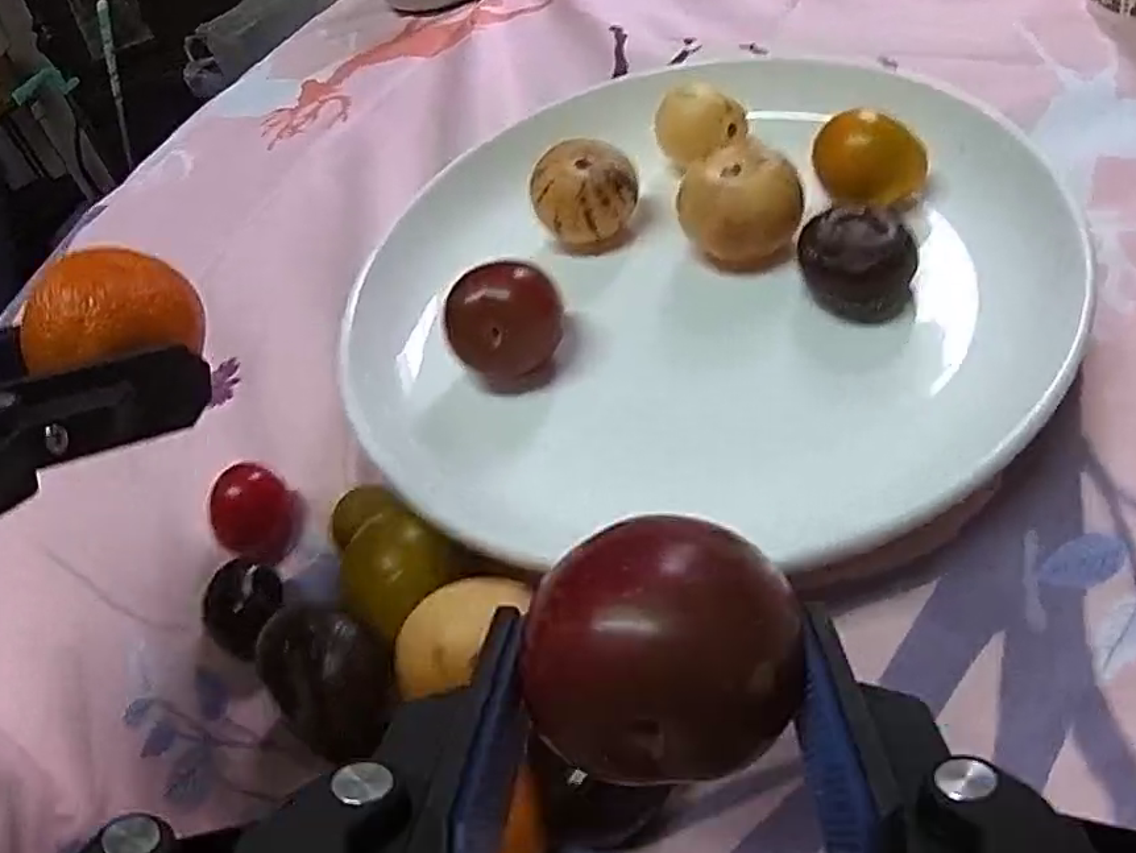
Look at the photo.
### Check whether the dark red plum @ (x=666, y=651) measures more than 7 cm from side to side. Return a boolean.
false

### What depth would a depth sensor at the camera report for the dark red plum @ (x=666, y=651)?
It's 10.4 cm away.

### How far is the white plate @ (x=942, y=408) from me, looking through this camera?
The depth is 23.0 cm.

